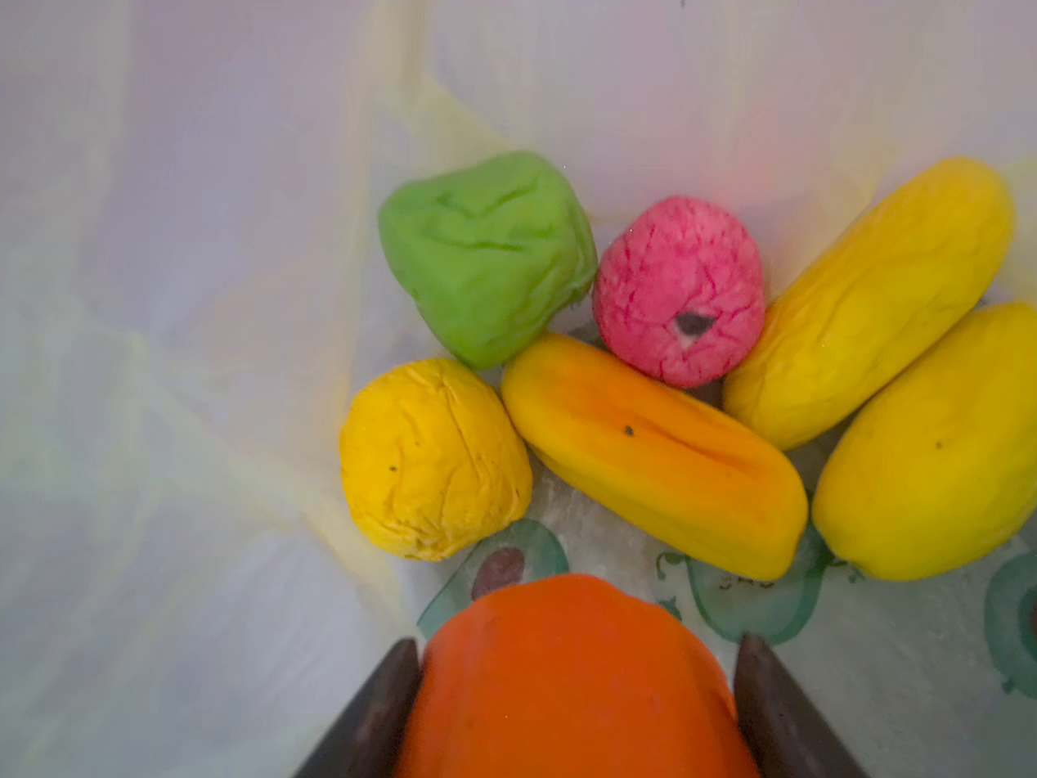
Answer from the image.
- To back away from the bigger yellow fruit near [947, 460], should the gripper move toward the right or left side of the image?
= left
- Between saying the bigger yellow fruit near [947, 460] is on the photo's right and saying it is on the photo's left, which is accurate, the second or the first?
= the first
